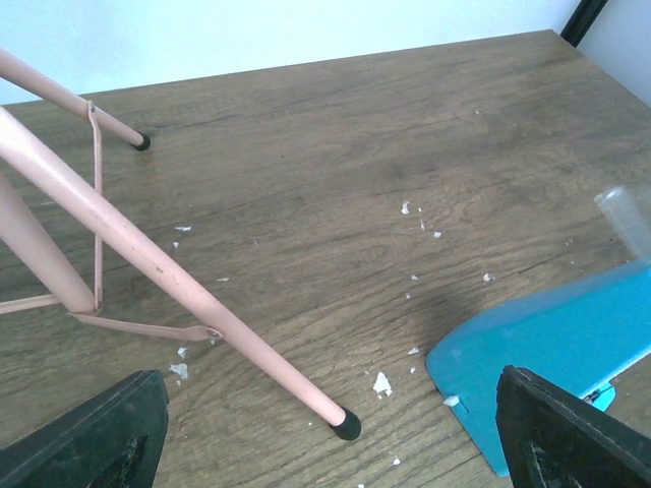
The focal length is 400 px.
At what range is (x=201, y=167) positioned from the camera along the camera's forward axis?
0.439 metres

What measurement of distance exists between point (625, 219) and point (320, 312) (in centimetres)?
39.6

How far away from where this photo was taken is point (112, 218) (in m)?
0.165

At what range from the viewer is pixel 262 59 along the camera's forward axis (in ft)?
1.795

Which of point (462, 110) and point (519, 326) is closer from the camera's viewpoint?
point (519, 326)

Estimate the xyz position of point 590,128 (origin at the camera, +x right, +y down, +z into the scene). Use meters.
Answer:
(0.380, -0.173, 0.575)

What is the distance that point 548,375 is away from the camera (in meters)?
0.236

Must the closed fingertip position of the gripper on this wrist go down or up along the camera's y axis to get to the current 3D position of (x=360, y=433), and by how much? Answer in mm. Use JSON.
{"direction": "down", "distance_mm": 110}

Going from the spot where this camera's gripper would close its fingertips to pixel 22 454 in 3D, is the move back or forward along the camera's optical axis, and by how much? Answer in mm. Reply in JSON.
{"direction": "back", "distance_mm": 38}

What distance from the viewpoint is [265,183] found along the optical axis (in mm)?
437

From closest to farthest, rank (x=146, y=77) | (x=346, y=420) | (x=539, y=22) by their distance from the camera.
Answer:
(x=346, y=420) < (x=146, y=77) < (x=539, y=22)

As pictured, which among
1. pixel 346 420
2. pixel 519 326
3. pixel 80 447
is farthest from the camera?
pixel 346 420

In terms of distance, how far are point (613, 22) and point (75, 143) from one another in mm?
870

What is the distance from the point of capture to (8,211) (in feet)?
0.641

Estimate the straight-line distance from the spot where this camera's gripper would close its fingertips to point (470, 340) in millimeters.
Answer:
218

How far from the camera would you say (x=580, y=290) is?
220 millimetres

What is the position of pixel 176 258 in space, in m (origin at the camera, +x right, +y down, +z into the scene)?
(-0.143, 0.010, 0.372)

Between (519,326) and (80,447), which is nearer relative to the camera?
(80,447)

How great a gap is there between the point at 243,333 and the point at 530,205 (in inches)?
15.49

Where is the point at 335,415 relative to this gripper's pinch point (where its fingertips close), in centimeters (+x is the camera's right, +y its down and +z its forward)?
(0.3, 8.3, 18.3)

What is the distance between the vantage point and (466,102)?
0.571 m

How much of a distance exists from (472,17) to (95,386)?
717 millimetres

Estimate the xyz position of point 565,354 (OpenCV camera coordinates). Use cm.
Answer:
(13.4, 6.1, 22.4)

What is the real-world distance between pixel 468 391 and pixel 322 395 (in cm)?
11.5

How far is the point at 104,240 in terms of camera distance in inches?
6.57

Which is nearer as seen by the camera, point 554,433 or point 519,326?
point 554,433

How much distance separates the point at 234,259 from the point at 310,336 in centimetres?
10.4
